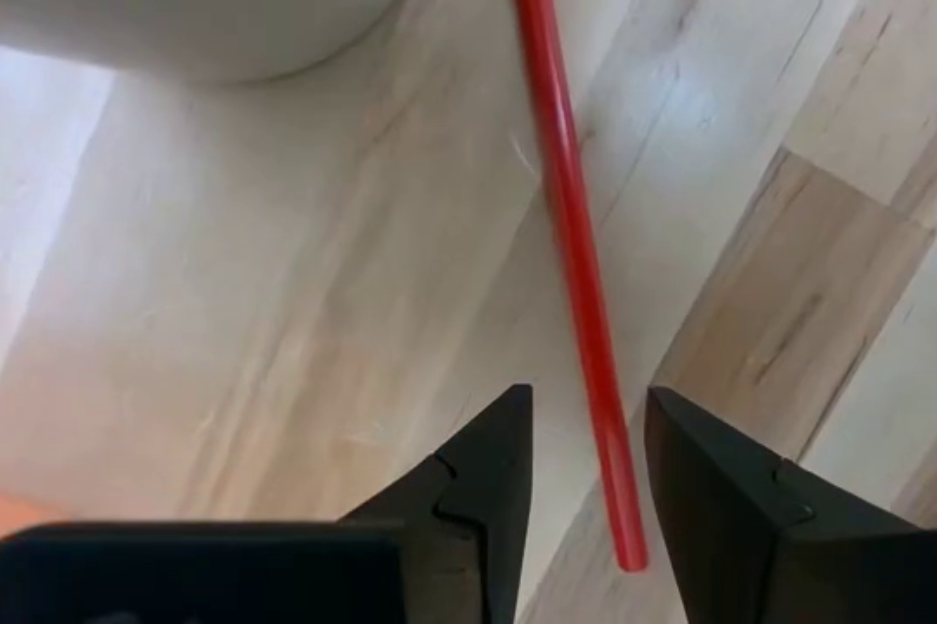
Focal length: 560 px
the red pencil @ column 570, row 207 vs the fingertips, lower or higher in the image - higher
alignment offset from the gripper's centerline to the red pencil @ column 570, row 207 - 0.5 cm to the left / 3.6 cm up
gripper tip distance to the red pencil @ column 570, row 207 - 4.5 cm
